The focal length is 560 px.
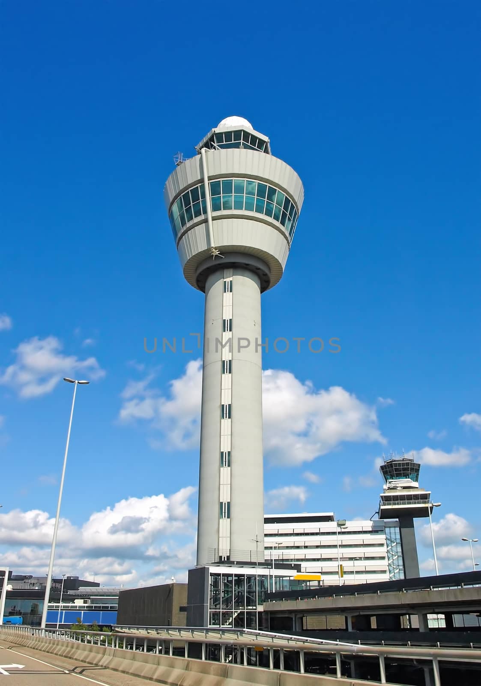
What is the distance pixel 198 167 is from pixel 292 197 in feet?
35.7

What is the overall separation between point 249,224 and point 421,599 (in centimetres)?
3829

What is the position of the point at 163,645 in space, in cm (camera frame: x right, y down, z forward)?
(-310, 1214, 2259)

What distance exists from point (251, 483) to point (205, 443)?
236 inches

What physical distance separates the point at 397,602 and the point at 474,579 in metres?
6.83

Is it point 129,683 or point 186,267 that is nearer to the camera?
point 129,683

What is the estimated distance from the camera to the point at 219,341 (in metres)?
58.9

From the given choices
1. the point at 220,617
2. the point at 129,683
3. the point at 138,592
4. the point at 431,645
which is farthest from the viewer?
the point at 138,592

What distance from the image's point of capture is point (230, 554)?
50281mm

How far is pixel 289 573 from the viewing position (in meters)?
51.8

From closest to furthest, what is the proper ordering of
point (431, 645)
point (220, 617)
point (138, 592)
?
point (431, 645) < point (220, 617) < point (138, 592)

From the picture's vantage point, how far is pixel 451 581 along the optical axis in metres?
34.8

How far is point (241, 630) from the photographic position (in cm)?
2141

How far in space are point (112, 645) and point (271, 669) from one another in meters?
15.7

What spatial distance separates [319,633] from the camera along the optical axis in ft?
144

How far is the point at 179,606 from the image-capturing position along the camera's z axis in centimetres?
6062

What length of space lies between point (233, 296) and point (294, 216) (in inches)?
479

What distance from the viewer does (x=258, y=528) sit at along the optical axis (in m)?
52.0

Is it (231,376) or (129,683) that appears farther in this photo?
(231,376)

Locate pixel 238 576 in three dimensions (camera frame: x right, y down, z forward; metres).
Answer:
(-0.18, 19.66, 47.50)

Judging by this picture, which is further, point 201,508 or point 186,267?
point 186,267

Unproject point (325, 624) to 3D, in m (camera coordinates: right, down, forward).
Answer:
(8.54, 28.31, 56.62)

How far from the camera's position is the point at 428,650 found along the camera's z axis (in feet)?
31.3
